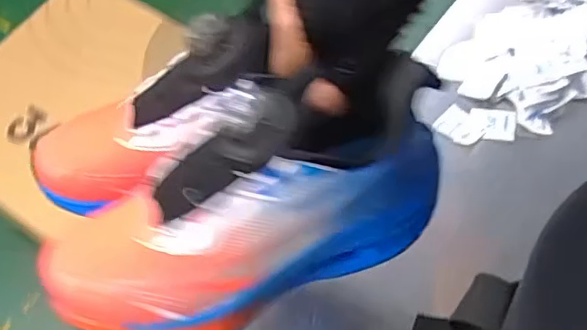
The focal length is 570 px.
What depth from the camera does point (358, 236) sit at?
0.339 meters

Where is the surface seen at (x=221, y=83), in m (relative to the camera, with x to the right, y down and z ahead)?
(-0.043, -0.048, 0.341)

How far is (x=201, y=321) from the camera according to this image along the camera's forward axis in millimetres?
321

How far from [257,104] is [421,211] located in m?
0.126

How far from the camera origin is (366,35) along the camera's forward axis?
0.317 meters

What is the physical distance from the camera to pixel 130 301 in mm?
310

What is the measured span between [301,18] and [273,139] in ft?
0.227

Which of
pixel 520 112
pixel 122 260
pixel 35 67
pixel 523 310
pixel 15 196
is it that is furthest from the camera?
pixel 520 112

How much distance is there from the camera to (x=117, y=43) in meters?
0.569

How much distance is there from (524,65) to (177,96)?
1.393ft

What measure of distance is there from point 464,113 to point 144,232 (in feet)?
1.359

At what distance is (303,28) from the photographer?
0.313 m

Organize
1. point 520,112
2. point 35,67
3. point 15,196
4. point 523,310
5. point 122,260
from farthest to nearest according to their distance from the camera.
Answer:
point 520,112 → point 35,67 → point 15,196 → point 122,260 → point 523,310

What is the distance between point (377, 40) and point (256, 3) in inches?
2.93

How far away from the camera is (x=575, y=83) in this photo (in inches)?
24.30

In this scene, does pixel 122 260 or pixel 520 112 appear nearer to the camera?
pixel 122 260

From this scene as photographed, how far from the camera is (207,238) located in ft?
1.008

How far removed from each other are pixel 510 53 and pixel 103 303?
1.692 feet

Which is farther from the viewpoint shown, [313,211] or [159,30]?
[159,30]

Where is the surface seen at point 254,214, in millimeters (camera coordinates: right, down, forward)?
(-21, 26, 302)

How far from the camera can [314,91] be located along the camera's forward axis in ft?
1.083

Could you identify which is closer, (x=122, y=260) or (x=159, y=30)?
(x=122, y=260)

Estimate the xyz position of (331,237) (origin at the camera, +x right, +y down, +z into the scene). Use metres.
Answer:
(0.022, 0.042, 0.328)
